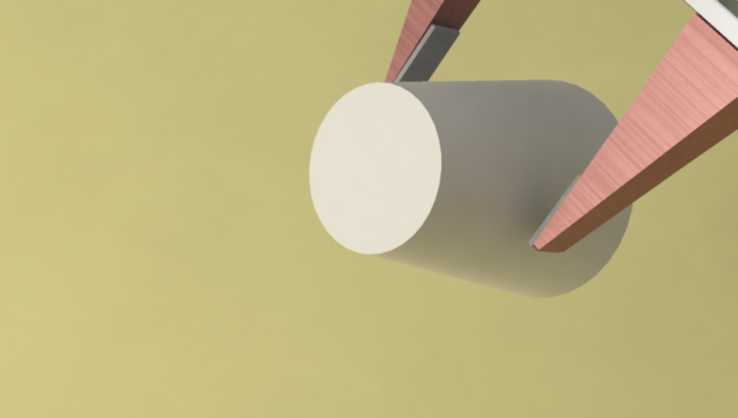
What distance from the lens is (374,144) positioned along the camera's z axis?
501 mm

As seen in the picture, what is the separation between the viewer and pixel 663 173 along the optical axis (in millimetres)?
492

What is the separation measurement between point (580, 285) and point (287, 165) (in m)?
0.211

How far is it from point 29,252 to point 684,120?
331 millimetres

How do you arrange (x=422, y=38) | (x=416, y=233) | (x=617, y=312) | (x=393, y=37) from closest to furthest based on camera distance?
(x=416, y=233) < (x=422, y=38) < (x=617, y=312) < (x=393, y=37)

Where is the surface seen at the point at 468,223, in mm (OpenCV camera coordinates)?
(27, 4, 499)

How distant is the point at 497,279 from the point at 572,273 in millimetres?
25

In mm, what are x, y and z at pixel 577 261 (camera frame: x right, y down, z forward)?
(62, 16, 537)

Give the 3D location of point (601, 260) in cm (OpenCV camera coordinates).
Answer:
(7.0, 1.6, 54.3)

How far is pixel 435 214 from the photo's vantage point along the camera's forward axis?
489 mm

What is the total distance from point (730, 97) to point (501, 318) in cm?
24.1

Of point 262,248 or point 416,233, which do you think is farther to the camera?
point 262,248

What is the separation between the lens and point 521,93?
528 millimetres

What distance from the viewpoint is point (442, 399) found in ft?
2.221

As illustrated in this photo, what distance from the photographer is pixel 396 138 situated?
496 mm

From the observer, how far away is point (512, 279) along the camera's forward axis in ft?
1.753

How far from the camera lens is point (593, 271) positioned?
545 millimetres

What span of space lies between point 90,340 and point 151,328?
0.080ft

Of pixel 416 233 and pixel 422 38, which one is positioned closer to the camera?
pixel 416 233

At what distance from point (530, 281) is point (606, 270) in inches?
6.55

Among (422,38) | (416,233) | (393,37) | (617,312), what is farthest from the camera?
(393,37)

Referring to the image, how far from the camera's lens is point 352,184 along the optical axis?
0.506m
